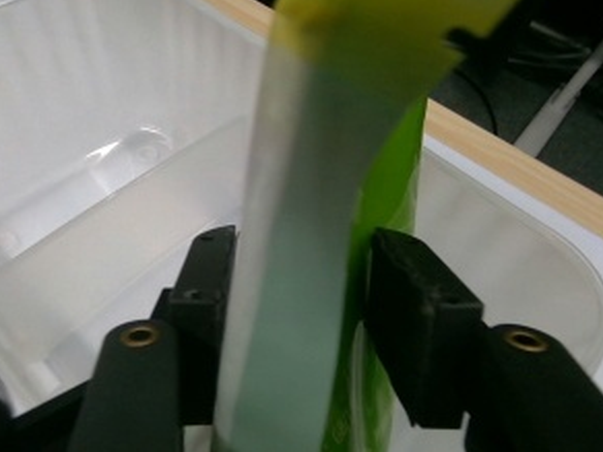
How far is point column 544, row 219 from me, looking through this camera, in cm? ~27.6 centimeters
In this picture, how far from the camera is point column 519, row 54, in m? ~1.594 meters
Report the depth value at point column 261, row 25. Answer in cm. ~36.6 centimeters
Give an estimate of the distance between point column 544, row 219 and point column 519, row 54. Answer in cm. ~155.7 centimeters
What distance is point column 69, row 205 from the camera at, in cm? ~22.6 centimeters
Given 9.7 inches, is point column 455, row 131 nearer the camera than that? No
